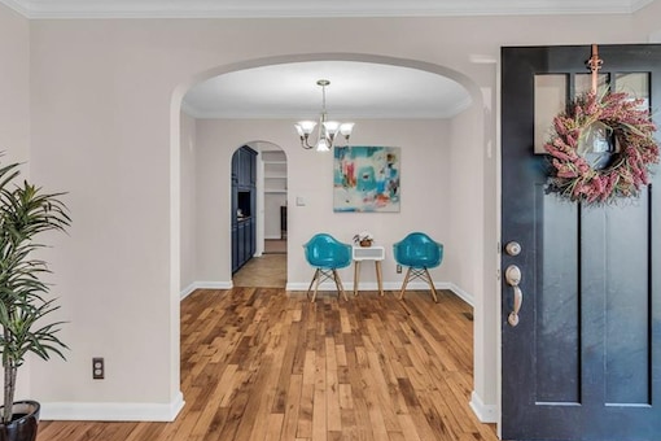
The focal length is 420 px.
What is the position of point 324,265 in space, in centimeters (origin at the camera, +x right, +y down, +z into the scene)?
(-8, 53, 502)

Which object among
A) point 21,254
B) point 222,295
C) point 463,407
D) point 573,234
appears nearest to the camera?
point 21,254

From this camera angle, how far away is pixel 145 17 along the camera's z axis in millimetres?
2361

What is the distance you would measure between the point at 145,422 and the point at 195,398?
1.10 feet

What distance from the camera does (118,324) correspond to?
2.44 meters

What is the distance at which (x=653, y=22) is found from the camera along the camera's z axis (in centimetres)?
228

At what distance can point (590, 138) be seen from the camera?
218 cm

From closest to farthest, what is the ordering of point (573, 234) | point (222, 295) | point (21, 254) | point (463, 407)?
point (21, 254) → point (573, 234) → point (463, 407) → point (222, 295)

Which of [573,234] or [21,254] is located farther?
[573,234]

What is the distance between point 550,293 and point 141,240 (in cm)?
228

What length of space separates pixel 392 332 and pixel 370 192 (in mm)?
2163

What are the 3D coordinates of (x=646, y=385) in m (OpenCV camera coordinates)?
(1.62, 0.85, 2.27)

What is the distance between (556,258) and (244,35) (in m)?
2.11

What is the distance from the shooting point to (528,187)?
222cm

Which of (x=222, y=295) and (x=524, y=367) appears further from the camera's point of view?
(x=222, y=295)

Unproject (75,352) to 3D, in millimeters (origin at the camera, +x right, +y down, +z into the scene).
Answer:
(-1501, 772, 2431)

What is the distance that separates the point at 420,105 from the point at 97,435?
4.55 metres

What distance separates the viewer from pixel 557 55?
2188mm

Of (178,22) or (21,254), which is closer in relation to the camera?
(21,254)

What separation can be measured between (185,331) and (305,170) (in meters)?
2.58

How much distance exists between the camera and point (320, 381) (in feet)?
9.74

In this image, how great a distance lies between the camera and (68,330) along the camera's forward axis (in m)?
2.42

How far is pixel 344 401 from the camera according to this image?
270 cm
